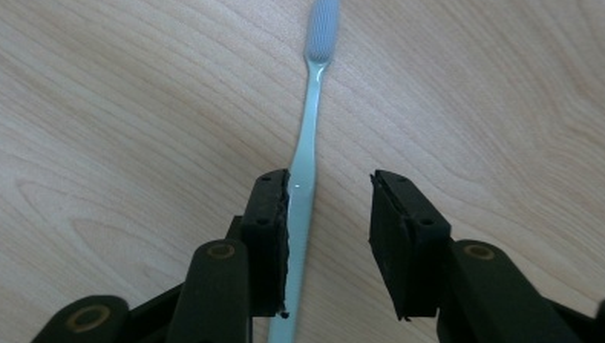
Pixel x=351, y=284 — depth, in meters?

I'd say 0.166 m.

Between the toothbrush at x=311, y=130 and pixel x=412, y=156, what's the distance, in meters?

~0.050 m

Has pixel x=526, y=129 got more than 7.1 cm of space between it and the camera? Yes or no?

yes

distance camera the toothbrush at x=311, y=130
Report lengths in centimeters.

Estimated at 15.3 cm.

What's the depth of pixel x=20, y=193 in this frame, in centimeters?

I'd say 15.0 cm.

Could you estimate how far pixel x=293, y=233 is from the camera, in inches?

The camera is 6.3 in from pixel x=293, y=233.

